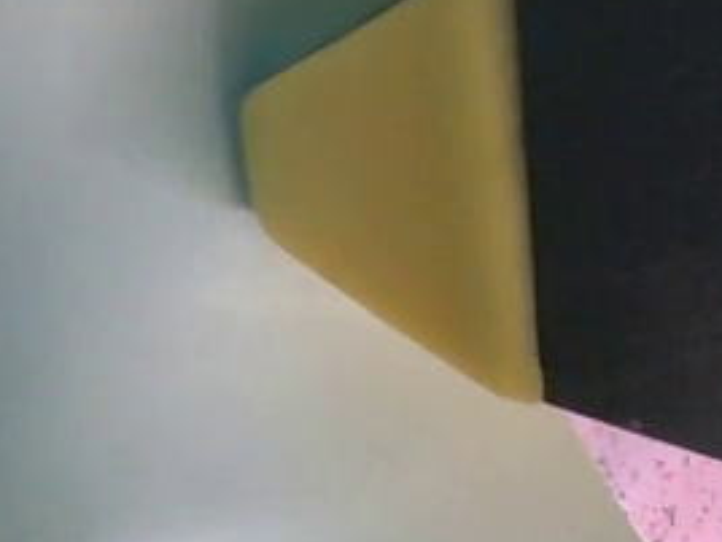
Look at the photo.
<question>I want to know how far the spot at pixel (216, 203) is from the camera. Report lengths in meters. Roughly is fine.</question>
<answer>Somewhere near 0.11 m.</answer>
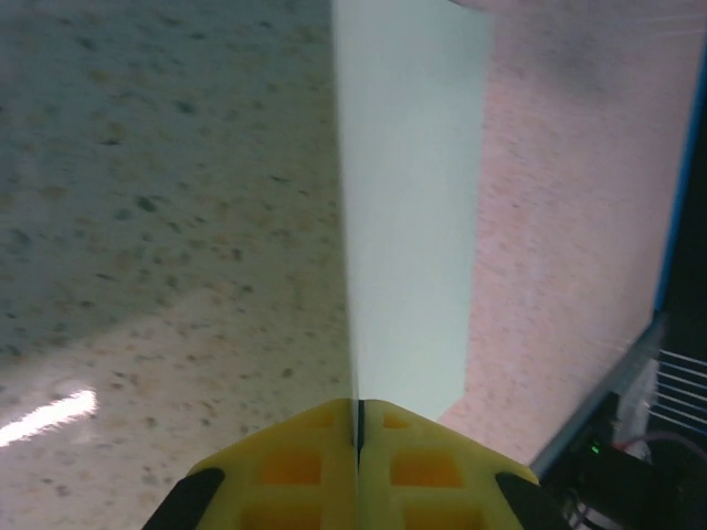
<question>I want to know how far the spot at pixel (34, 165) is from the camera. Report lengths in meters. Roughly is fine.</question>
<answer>Somewhere near 0.09 m.</answer>
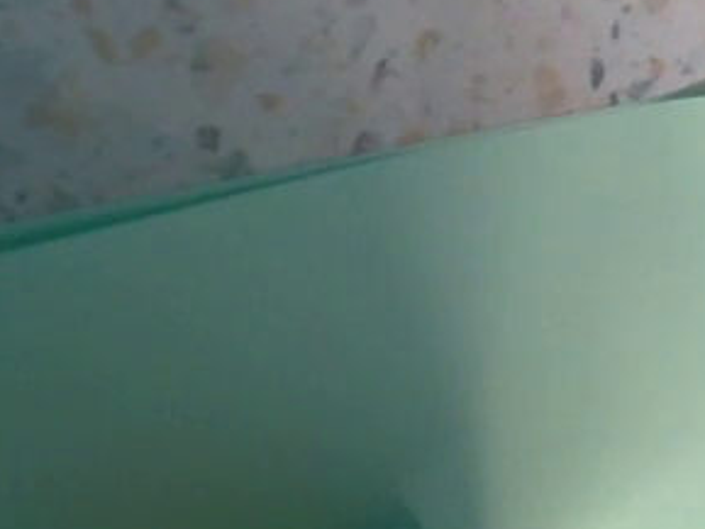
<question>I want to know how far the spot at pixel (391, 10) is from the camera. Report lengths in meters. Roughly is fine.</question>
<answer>Somewhere near 0.07 m.</answer>
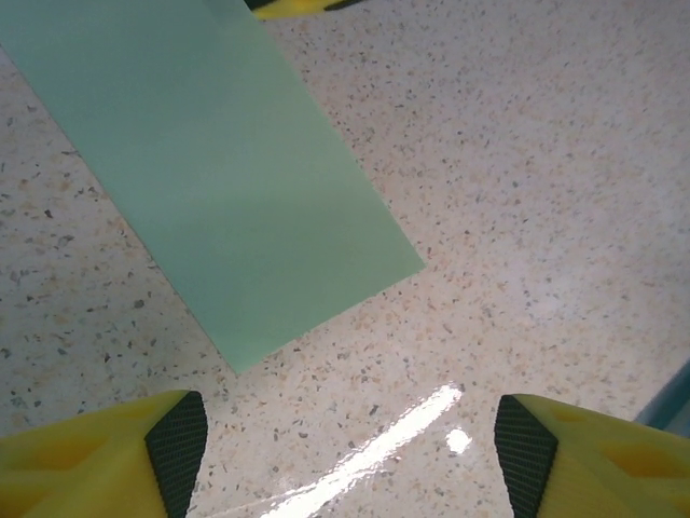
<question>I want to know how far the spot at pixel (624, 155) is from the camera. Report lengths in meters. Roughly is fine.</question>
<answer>Somewhere near 0.28 m.</answer>
